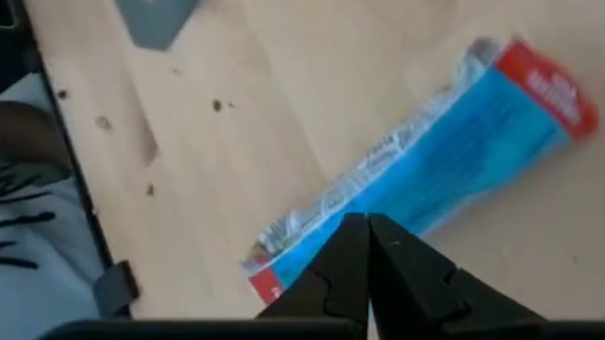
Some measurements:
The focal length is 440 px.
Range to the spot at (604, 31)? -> about 0.102 meters
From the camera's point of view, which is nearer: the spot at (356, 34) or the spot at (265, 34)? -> the spot at (356, 34)
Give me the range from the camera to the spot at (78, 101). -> about 0.293 meters
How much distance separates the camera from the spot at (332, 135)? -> about 0.160 meters
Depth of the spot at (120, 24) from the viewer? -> about 0.246 meters
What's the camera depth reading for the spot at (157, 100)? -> about 0.232 meters
